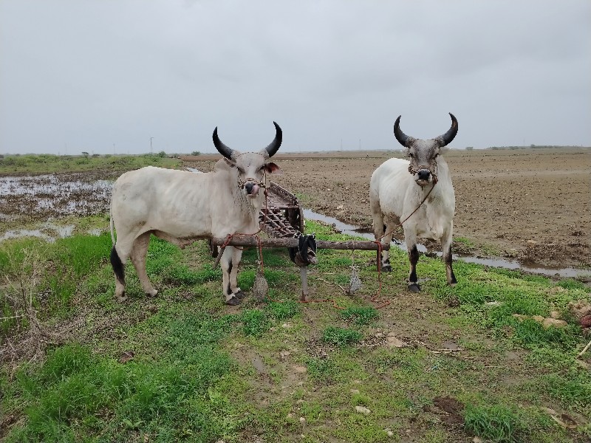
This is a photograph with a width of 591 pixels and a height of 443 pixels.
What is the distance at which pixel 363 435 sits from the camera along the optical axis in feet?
10.4

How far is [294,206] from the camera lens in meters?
8.05

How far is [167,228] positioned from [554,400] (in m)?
4.98

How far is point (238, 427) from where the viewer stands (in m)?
3.30

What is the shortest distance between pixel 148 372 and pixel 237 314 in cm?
164

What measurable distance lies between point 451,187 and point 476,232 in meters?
5.05

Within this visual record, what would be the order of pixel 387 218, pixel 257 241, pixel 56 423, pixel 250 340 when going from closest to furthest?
pixel 56 423 < pixel 250 340 < pixel 257 241 < pixel 387 218

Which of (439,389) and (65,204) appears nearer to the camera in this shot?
(439,389)

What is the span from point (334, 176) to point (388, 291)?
23272 mm

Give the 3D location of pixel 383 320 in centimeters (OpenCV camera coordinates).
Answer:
(112, 127, 522)

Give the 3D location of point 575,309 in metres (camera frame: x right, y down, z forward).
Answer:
(3.40, 1.07, 4.95)

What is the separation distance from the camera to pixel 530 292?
5719 mm

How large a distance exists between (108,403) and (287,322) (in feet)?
7.32

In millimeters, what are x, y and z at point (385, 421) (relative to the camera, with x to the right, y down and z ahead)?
(736, 1645, 3334)

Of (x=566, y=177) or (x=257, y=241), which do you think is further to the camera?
(x=566, y=177)

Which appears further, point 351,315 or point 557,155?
point 557,155

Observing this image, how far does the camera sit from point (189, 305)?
5.90 m

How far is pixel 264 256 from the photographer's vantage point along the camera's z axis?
822 centimetres

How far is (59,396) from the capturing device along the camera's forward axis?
3559 mm

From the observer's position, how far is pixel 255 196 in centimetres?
538

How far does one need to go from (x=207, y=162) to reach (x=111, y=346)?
154 feet

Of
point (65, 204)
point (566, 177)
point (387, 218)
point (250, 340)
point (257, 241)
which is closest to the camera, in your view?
point (250, 340)

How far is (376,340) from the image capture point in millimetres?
4676
